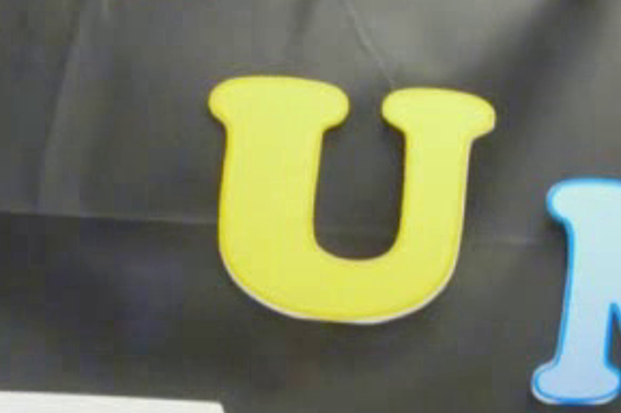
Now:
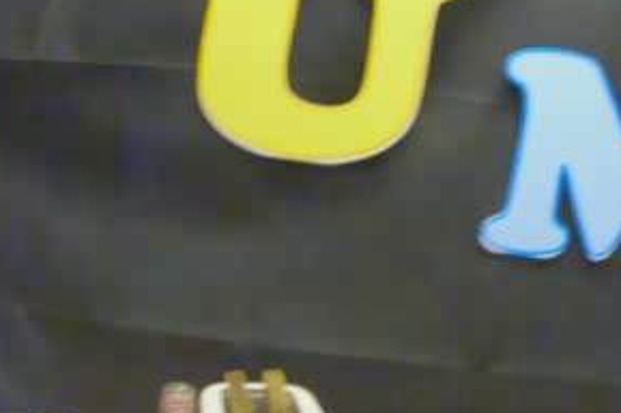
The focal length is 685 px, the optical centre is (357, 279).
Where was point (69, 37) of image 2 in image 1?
[75, 187]
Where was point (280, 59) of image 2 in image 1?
[307, 210]
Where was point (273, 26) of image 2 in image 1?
[298, 174]
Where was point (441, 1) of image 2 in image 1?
[474, 136]
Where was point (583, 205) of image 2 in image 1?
out of view
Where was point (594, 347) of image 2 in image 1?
out of view
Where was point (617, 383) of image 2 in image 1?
out of view
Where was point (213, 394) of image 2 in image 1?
out of view
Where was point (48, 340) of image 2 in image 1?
out of view
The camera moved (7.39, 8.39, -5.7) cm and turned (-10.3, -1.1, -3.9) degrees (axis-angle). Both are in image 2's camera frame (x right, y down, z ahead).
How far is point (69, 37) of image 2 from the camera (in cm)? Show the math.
Same point in image 1: (75, 187)
Lens distortion: too large to triangulate
Depth by eye ≈ 93.9 cm
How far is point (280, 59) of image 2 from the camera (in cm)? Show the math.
Same point in image 1: (307, 210)
Lens distortion: too large to triangulate
Depth by eye ≈ 93.0 cm
